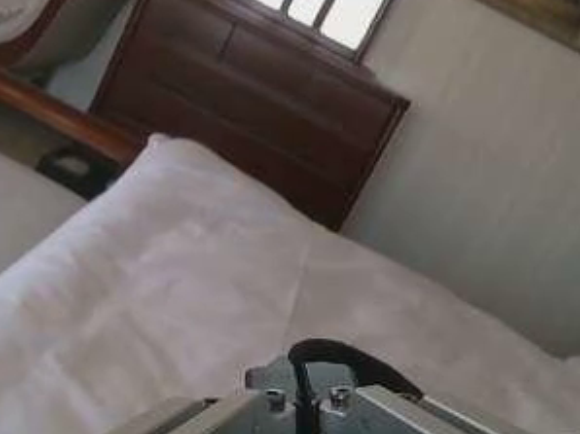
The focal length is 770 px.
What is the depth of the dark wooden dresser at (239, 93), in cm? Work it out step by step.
Physical span: about 109.1 cm
Endpoints: (124, 37), (376, 160)
Span in pixels = sqrt((376 - 124)^2 + (160 - 37)^2) = 280 px
Depth = focal length * physical span / span in pixels = 770 * 109.1 / 280 = 300.0 cm
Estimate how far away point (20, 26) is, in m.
2.773
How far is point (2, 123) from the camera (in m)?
3.212
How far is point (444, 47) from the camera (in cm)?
331.0
